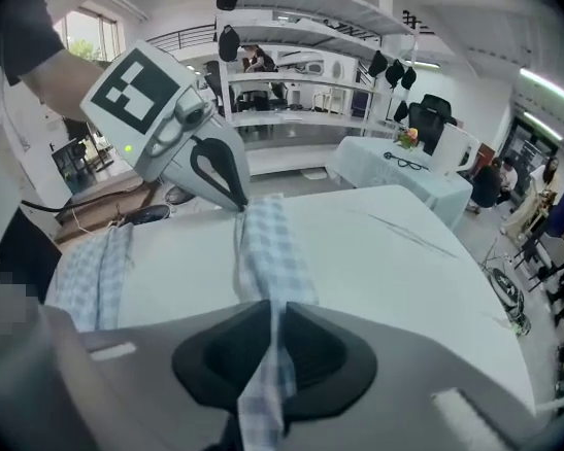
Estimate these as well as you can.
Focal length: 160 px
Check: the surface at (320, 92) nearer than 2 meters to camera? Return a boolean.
false
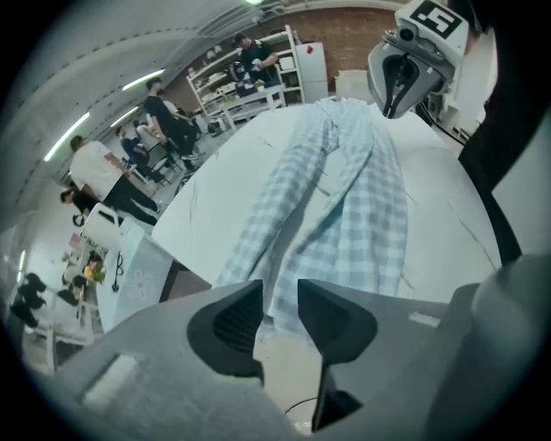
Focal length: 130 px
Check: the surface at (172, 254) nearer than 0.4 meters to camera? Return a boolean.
true
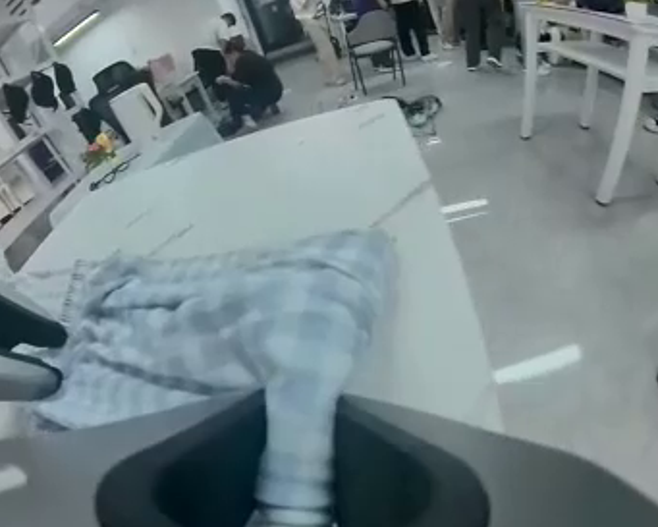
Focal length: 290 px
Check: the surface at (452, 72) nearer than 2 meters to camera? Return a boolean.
false
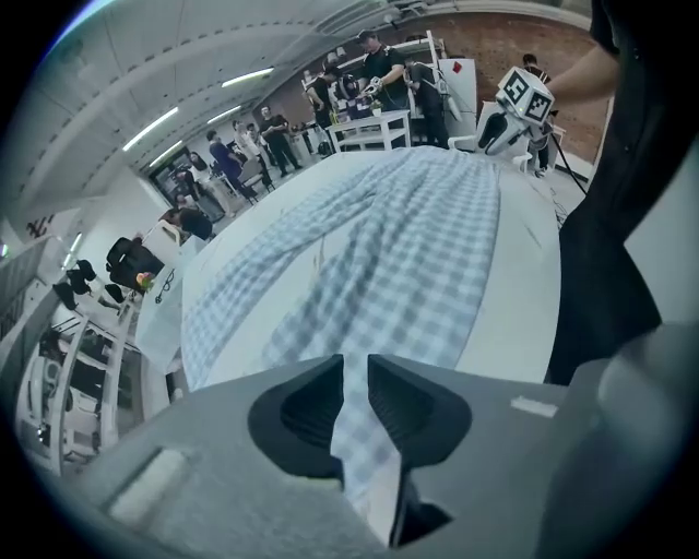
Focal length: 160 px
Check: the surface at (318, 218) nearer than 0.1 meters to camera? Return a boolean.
false
